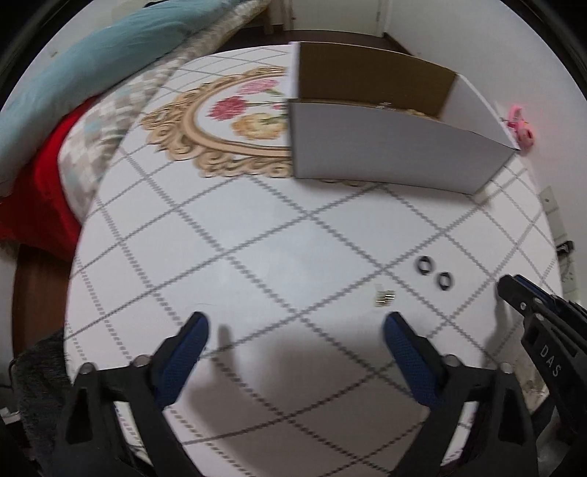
Query: Quick check: how far is the spot at (245, 366) from the spot at (302, 273)? Measure in cm. Leave out the unit.
Result: 7.1
Query: Checking: how far is the spot at (297, 135) from the spot at (171, 184)? Measure in cm. Leave out the unit.
Result: 12.2
Query: Distance of the spot at (297, 135) from the lens? Measure in cm. Leave out the unit.
Result: 12.7
